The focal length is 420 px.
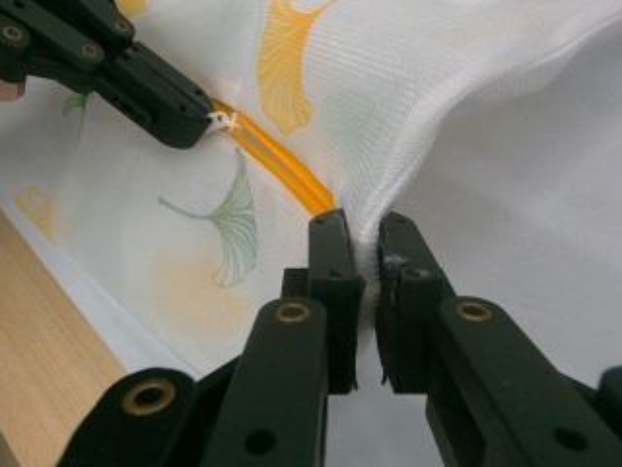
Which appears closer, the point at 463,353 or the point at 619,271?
the point at 463,353

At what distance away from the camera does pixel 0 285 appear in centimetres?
24.5

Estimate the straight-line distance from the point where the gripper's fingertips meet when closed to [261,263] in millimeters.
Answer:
71

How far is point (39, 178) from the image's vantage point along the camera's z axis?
255mm

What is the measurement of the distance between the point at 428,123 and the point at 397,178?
0.01 metres

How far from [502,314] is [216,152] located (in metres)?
0.15

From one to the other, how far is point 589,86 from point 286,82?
0.12m

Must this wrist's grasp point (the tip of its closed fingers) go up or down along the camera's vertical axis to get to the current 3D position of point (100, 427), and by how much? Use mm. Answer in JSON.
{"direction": "down", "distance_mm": 17}

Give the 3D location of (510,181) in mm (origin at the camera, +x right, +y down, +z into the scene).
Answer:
(76, -20, 157)

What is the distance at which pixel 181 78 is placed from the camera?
0.18 metres

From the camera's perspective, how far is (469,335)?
0.06m

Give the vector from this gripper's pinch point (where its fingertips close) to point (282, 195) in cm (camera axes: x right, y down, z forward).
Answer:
(-2.6, -2.1, 5.4)

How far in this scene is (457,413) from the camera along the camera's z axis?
0.221 ft

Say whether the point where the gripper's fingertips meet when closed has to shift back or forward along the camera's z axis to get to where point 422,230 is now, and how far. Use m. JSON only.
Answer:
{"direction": "forward", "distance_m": 0.050}

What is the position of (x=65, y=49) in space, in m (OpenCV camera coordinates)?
(-0.087, -0.065, 0.154)

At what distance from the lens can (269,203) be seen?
0.17m

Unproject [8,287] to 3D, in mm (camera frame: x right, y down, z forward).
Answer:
(-168, 30, 243)

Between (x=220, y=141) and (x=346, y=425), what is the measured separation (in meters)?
0.13

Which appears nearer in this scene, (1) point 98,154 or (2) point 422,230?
(2) point 422,230

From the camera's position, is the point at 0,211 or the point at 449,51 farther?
the point at 0,211

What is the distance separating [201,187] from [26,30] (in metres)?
0.08

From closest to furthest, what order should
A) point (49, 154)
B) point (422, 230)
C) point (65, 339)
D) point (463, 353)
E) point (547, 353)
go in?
point (463, 353)
point (547, 353)
point (422, 230)
point (65, 339)
point (49, 154)

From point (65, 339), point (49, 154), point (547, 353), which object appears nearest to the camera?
point (547, 353)

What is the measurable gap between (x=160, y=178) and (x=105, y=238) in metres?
0.04

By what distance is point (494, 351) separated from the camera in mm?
60

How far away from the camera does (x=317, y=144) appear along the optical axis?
13.8cm

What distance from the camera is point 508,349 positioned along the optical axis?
0.197ft
